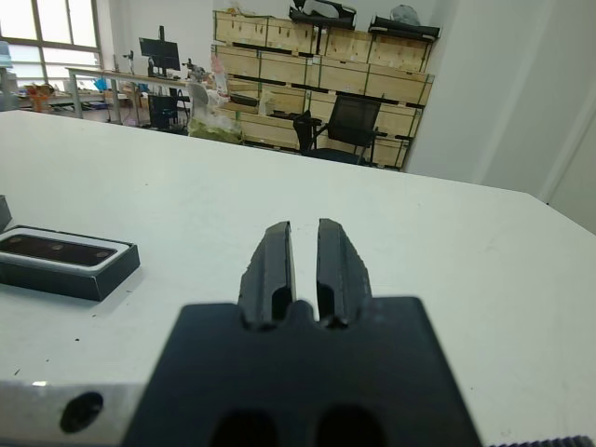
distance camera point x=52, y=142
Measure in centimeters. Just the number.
53.4
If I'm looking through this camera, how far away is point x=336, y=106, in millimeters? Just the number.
2453
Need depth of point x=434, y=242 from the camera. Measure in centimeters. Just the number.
36.0
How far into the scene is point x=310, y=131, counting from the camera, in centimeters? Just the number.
240.6
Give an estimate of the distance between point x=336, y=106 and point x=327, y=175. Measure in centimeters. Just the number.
214.0
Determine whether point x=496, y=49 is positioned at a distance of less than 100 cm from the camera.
No.
